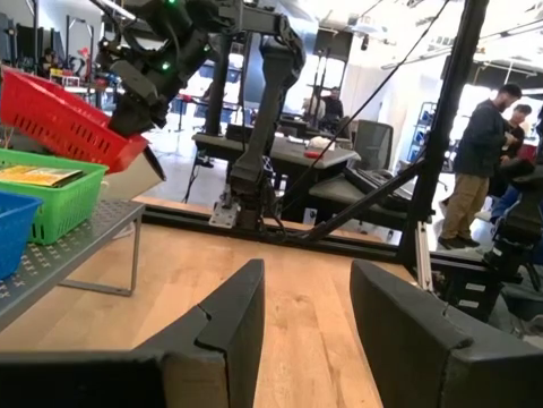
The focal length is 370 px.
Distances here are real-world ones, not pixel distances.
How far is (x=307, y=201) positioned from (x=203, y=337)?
1.065 m

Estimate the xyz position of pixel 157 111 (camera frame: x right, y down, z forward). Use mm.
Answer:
(-157, -127, 508)

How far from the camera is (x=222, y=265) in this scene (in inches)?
26.17

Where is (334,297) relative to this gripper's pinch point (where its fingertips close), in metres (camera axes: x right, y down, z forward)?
(0.095, 0.138, 0.510)

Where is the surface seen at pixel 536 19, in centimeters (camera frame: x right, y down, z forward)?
(276.0, -191.2, 375.4)

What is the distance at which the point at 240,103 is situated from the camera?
43.89 inches

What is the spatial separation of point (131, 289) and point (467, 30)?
2.484ft

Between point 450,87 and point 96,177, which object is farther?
point 450,87

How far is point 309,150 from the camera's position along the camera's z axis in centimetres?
125.6

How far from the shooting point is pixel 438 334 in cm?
6.2

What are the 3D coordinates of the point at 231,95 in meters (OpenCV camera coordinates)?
(-0.138, -0.374, 1.272)

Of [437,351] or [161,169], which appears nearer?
[437,351]

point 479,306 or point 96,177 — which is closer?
point 96,177

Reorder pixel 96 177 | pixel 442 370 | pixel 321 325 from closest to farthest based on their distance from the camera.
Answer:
pixel 442 370, pixel 96 177, pixel 321 325

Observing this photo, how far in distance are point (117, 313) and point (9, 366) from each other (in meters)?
0.491

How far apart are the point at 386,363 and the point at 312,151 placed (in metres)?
1.173

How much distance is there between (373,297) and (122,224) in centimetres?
39.0

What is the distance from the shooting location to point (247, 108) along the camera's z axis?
1.138m

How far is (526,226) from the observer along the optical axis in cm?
77.5

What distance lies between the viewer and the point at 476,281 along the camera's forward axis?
0.831 metres

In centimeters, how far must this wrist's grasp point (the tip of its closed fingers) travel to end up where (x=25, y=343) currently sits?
42.0

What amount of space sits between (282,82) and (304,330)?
1.555ft

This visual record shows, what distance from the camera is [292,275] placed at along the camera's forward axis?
67.3 cm

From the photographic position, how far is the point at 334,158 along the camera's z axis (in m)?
1.287

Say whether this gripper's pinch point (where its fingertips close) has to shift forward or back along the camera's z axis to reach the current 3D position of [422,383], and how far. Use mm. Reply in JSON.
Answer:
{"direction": "back", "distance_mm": 44}

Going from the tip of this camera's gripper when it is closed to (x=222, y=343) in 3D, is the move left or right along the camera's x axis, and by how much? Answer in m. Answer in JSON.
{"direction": "left", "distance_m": 0.019}

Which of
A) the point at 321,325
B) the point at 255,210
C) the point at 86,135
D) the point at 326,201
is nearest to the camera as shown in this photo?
the point at 86,135
